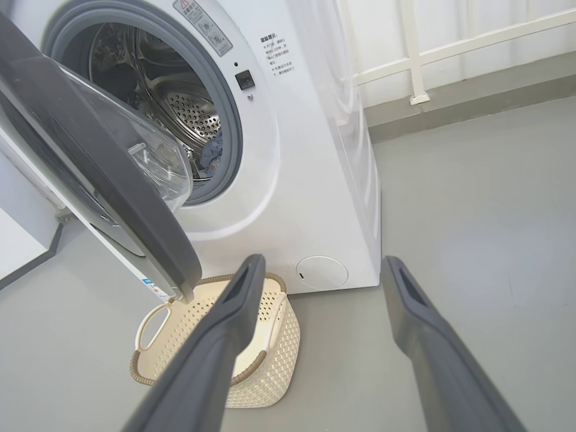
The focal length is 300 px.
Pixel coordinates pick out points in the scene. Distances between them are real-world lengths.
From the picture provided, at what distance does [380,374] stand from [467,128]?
898 mm

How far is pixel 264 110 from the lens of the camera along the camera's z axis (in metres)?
0.420

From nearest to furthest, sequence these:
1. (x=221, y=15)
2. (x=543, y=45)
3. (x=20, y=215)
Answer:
(x=221, y=15), (x=543, y=45), (x=20, y=215)

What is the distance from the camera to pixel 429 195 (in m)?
0.770

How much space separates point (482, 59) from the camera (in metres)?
1.033

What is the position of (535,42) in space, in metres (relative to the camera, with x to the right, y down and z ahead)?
(0.895, -0.630, 0.963)

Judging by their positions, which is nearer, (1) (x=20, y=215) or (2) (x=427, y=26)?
(2) (x=427, y=26)

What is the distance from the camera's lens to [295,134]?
0.412 m

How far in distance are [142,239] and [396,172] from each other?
817 mm

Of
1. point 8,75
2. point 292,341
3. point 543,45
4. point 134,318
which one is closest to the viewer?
point 8,75

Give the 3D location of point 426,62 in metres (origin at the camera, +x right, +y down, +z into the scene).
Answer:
(0.489, -0.543, 0.992)

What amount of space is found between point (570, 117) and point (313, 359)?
3.291 ft

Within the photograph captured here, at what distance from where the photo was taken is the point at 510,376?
377mm

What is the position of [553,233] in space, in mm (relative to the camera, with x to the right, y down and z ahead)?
(514, 35, 520)

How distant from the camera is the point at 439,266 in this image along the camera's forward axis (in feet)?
1.877

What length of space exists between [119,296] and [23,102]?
2.860ft

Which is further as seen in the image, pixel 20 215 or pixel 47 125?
pixel 20 215

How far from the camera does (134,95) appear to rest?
2.315 feet

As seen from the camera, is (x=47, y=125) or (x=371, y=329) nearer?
(x=47, y=125)

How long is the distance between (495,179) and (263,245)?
614 mm

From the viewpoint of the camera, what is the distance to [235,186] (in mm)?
520

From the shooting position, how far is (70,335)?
89.6 cm

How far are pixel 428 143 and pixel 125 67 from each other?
913 mm
